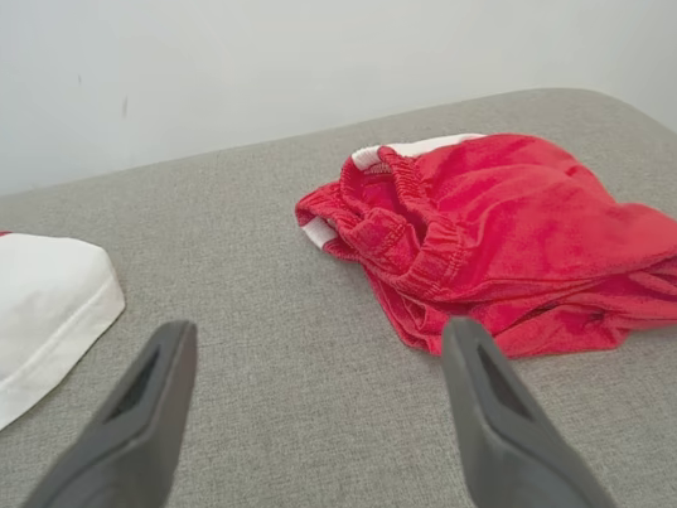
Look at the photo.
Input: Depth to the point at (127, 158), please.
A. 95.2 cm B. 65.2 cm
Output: B
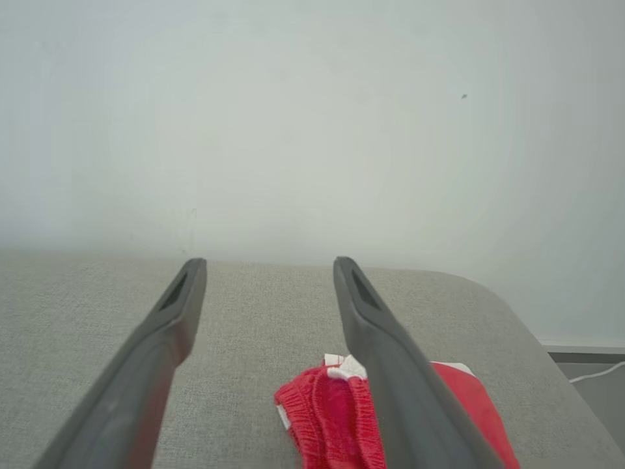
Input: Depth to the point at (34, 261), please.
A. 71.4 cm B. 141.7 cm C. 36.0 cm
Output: C
